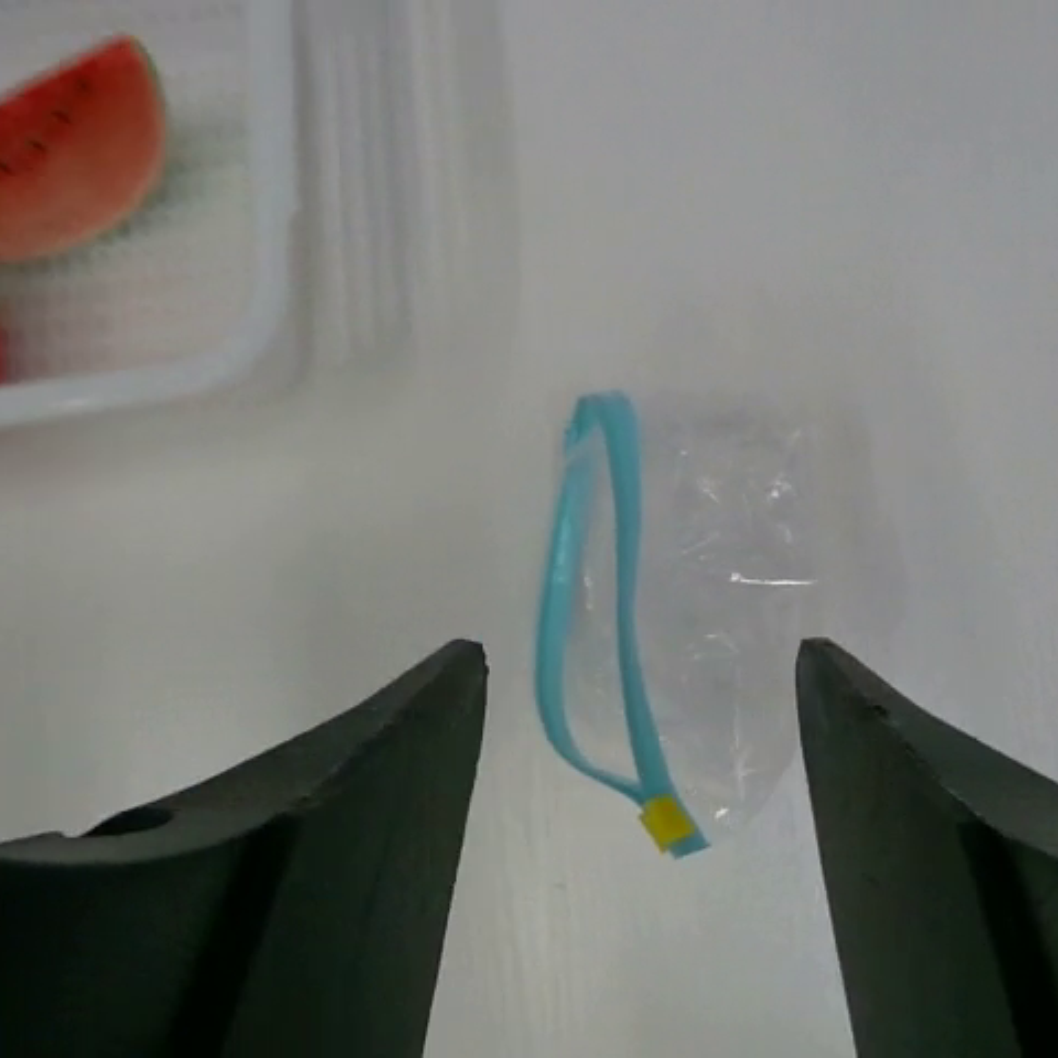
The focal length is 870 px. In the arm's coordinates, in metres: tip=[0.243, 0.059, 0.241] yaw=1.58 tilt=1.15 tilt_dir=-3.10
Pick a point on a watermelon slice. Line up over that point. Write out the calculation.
Watermelon slice: pixel (58, 159)
Where the gripper would land: (674, 730)
Offset right in the picture ≈ -0.259 m
Offset up in the picture ≈ 0.231 m
Picture right, in the arm's axes = (cos(yaw), sin(yaw)) = (cos(1.58), sin(1.58)) = (-0.009, 1.000)
Picture up, in the arm's axes = (-sin(yaw), cos(yaw)) = (-1.000, -0.009)
Move = offset right · picture right + offset up · picture up = -0.259 · (-0.009, 1.000) + 0.231 · (-1.000, -0.009) = (-0.229, -0.261) m
Goal = tip + move = (0.243, 0.059) + (-0.229, -0.261) = (0.014, -0.202) m
Distance to move = √((-0.229)² + (-0.261)²) = 0.347 m
Already lined up (within 0.02 m)? 0.347 ≥ 0.02, so no
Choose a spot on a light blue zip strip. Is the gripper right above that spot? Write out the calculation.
Light blue zip strip: pixel (607, 413)
Where the gripper would land: (674, 730)
Offset right in the picture ≈ -0.029 m
Offset up in the picture ≈ 0.135 m
Picture right, in the arm's axes = (cos(yaw), sin(yaw)) = (cos(1.58), sin(1.58)) = (-0.009, 1.000)
Picture up, in the arm's axes = (-sin(yaw), cos(yaw)) = (-1.000, -0.009)
Move = offset right · picture right + offset up · picture up = -0.029 · (-0.009, 1.000) + 0.135 · (-1.000, -0.009) = (-0.135, -0.030) m
Goal = tip + move = (0.243, 0.059) + (-0.135, -0.030) = (0.108, 0.029) m
Distance to move = √((-0.135)² + (-0.030)²) = 0.138 m
Lined up (within 0.02 m)? 0.138 ≥ 0.02, so no
